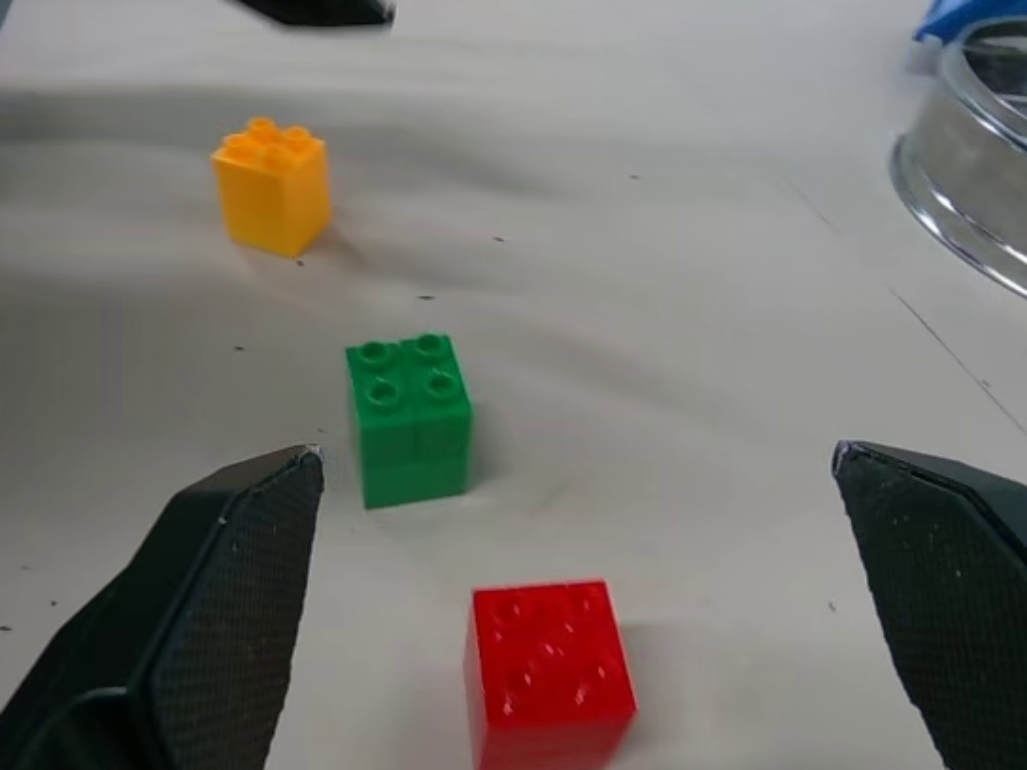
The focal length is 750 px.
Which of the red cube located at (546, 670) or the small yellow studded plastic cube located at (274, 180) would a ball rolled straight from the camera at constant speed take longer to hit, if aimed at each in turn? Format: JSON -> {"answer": "the small yellow studded plastic cube"}
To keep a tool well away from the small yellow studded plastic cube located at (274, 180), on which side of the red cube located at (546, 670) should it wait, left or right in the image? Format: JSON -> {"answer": "right"}
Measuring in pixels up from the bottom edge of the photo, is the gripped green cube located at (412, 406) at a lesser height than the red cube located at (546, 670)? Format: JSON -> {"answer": "no"}
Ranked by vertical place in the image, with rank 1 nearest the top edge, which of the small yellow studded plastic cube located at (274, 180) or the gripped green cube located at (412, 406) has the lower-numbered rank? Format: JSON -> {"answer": "the small yellow studded plastic cube"}
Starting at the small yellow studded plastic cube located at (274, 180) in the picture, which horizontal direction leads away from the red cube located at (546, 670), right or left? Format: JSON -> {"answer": "left"}
